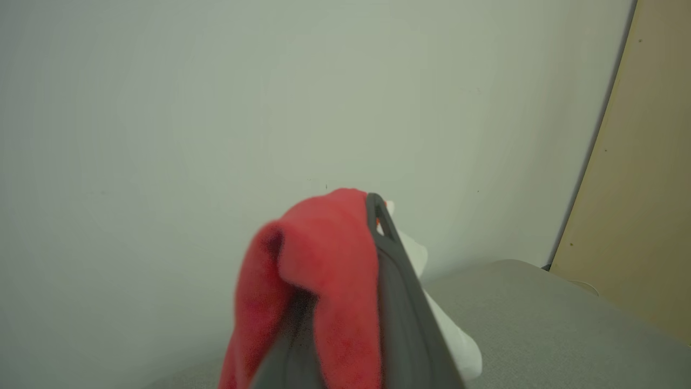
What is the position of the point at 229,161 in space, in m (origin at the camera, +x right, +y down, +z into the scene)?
(-0.172, -0.046, 0.399)

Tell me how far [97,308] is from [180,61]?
15.12 inches

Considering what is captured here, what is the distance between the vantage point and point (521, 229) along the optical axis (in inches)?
35.33

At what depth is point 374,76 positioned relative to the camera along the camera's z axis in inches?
17.83

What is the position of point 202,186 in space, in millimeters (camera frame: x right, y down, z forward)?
(-211, -8, 395)

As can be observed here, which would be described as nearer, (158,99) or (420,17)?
(158,99)

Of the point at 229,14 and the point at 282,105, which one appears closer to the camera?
the point at 229,14

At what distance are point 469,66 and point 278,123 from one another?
15.82 inches

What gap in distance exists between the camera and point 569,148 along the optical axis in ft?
2.782

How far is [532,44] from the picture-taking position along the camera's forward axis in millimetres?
584

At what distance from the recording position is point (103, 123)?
12.36 inches

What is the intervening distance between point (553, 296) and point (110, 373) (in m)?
0.893

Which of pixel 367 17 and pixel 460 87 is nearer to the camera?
pixel 367 17

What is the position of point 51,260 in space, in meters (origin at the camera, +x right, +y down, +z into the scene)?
(-0.393, 0.092, 0.339)

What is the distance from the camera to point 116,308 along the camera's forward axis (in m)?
0.403

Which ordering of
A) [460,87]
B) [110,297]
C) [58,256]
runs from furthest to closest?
[460,87], [110,297], [58,256]

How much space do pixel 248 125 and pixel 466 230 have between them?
0.644 meters

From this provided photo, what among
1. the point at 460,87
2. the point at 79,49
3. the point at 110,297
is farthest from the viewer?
the point at 460,87

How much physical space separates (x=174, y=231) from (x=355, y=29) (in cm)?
41.2

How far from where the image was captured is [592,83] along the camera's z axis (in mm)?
767

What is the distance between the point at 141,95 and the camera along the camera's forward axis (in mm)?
321

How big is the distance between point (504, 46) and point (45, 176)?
79.3 cm

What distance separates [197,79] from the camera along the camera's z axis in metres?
0.341
